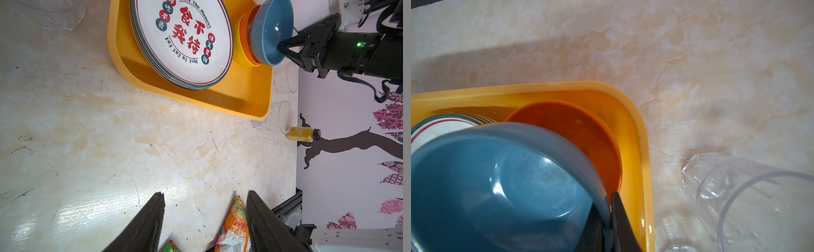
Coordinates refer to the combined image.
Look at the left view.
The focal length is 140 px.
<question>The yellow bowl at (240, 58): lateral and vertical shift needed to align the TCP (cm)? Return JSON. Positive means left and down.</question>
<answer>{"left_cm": -8.9, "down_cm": -6.0}</answer>
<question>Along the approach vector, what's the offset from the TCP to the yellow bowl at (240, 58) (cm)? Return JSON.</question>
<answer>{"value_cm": 28.6}</answer>
